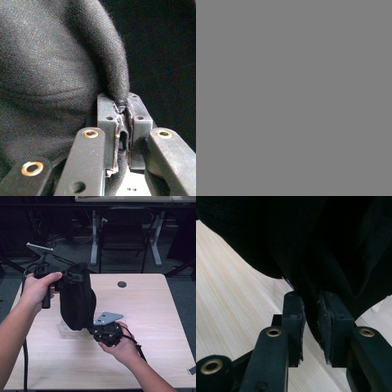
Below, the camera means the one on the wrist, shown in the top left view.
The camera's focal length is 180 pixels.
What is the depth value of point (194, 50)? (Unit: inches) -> 39.5 in.
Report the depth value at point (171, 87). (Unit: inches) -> 43.8 in.
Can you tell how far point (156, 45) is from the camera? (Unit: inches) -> 42.9 in.
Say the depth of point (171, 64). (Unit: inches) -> 42.4 in.
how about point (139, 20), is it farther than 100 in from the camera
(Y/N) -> N.
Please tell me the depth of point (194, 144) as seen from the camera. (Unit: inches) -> 44.1 in.
